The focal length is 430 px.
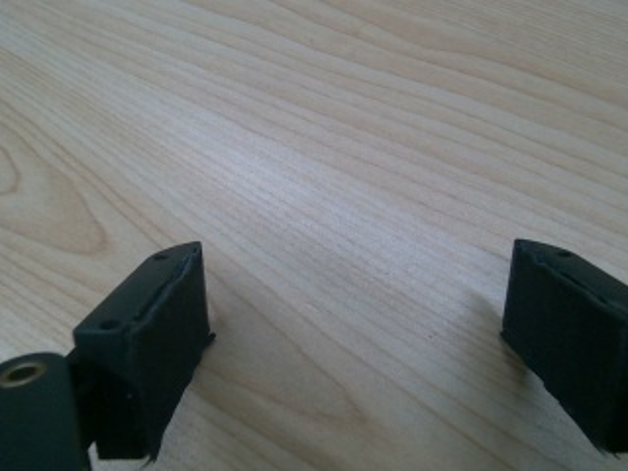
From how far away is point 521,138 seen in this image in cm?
13.7

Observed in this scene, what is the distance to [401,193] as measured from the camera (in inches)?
4.97

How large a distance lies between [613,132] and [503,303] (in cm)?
7.7

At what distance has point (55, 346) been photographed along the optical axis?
0.346 ft

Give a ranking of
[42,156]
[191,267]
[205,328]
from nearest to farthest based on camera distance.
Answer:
[191,267] → [205,328] → [42,156]

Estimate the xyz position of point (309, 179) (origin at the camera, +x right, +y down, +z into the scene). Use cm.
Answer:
(-0.1, -1.7, 12.8)

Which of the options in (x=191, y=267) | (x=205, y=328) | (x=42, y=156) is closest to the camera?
(x=191, y=267)

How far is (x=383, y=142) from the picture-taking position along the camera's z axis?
136 mm

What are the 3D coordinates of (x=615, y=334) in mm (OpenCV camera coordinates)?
(44, 14, 60)

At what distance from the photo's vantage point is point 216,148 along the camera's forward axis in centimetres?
13.4

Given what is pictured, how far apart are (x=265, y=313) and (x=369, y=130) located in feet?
0.22

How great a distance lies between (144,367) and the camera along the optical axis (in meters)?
0.06

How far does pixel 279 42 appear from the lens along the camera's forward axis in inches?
6.27

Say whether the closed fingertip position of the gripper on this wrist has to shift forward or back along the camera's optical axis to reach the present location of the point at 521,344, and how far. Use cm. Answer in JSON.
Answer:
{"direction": "back", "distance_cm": 2.0}

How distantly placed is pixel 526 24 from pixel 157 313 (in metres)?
0.17

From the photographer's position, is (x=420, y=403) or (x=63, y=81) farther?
(x=63, y=81)

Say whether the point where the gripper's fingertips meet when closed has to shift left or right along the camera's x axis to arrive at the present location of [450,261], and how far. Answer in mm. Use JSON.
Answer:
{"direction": "right", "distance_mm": 27}

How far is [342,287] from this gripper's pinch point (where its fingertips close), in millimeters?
8

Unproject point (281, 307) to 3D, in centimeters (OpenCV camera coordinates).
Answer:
(-0.8, 1.8, 11.0)

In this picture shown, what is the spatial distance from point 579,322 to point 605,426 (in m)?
0.01

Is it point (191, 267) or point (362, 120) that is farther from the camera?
point (362, 120)

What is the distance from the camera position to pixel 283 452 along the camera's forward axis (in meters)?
0.09

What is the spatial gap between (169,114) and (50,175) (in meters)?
0.04

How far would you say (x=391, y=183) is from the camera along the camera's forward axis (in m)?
0.13

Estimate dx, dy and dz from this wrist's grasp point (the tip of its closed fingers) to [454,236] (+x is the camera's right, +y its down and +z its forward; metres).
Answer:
(0.029, -0.006, 0.008)

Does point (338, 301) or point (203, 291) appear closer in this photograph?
point (203, 291)

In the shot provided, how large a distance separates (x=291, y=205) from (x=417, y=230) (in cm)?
3.7
